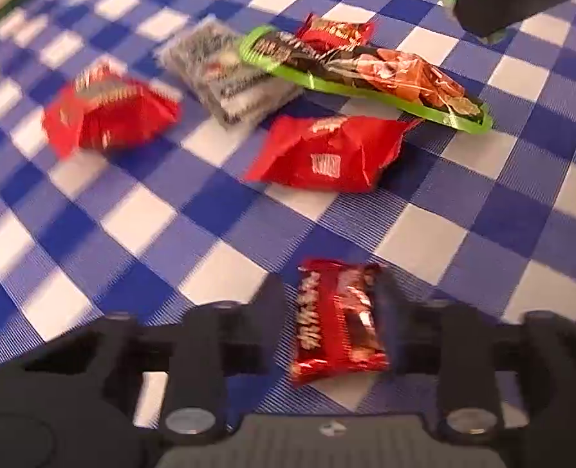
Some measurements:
In camera coordinates, point (344, 218) has a depth of 194 mm.
Point (213, 245) lies at roughly 197 mm from the camera.
The nearer to the camera, of point (16, 121) and point (221, 344), is point (221, 344).
Point (552, 367) has a depth from the camera of 73 mm.
Point (21, 127) appears at a camera distance of 259 mm.
The distance from point (221, 344) to point (552, 367) is 63 mm.
The depth of point (390, 107) is 216 mm.
The straight-line distance between point (16, 121) and point (390, 107) is 227 mm.
